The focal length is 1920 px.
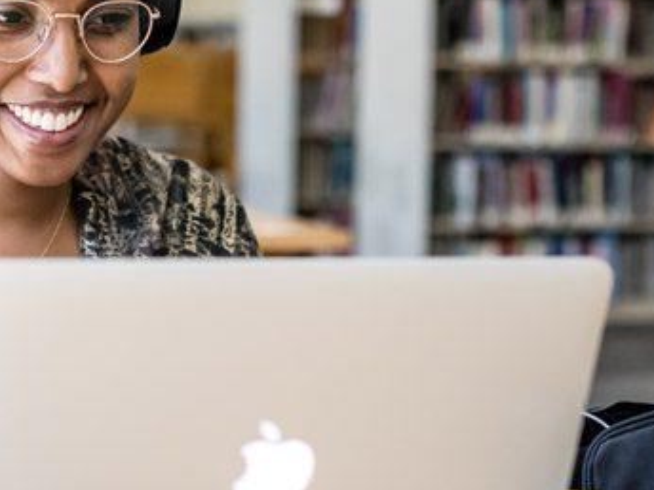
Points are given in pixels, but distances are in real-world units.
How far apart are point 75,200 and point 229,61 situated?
21.9 ft

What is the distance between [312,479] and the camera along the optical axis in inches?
39.0

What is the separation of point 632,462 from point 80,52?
602 millimetres

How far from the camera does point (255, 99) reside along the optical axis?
744 centimetres

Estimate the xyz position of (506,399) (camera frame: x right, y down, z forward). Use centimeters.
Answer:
(9, 8, 101)

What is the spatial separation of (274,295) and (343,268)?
39 millimetres

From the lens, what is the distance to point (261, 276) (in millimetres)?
941

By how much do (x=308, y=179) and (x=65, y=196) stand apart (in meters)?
5.64

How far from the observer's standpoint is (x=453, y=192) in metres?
6.79

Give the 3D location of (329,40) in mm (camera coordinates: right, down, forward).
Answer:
(8, -771, 7255)

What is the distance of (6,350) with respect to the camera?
0.90 metres

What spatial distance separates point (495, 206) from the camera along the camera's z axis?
22.5 feet

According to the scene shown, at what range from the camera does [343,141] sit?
7.37m

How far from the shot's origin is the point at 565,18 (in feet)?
22.6

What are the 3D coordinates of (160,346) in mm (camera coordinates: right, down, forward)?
(-81, 49, 928)

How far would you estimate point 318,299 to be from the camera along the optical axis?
951 millimetres

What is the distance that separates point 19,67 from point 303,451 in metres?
0.66

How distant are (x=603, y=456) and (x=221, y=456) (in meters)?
0.80
